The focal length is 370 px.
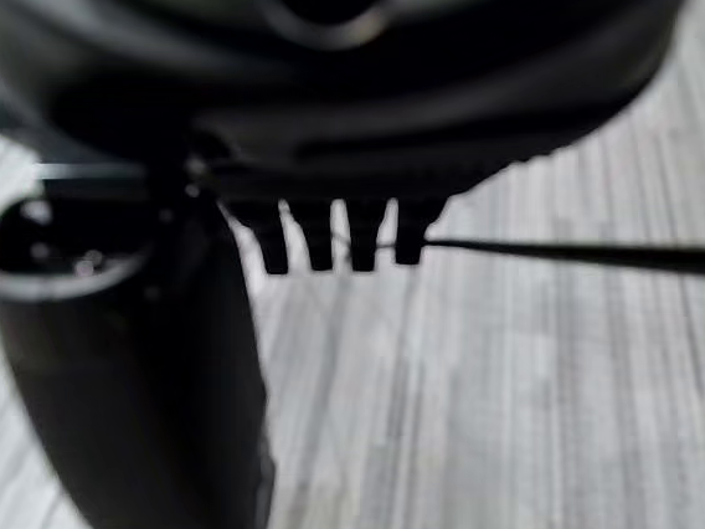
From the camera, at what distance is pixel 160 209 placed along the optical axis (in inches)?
2.71

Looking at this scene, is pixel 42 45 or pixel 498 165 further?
pixel 498 165

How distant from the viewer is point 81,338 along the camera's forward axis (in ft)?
0.222

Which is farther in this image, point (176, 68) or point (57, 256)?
point (57, 256)

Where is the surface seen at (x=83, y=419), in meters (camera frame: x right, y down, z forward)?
(-0.054, 0.031, 0.076)

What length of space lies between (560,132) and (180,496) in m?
0.114

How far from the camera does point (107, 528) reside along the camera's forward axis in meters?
0.099

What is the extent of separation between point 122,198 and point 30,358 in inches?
1.36

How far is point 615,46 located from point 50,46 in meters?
0.073

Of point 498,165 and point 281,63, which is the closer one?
point 281,63

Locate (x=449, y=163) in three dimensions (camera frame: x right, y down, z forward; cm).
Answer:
(1.8, -1.8, 6.8)

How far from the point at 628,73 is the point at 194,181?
7.5 cm

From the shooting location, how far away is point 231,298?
0.287 feet

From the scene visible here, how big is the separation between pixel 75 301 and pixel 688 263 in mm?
251

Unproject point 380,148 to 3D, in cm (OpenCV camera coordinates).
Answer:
(0.5, -1.9, 6.3)

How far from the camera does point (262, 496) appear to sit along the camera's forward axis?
0.117 m

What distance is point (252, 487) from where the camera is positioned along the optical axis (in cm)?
11.0

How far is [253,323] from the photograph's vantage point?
0.104 meters

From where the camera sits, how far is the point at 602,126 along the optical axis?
0.211 ft

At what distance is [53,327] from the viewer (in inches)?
2.59
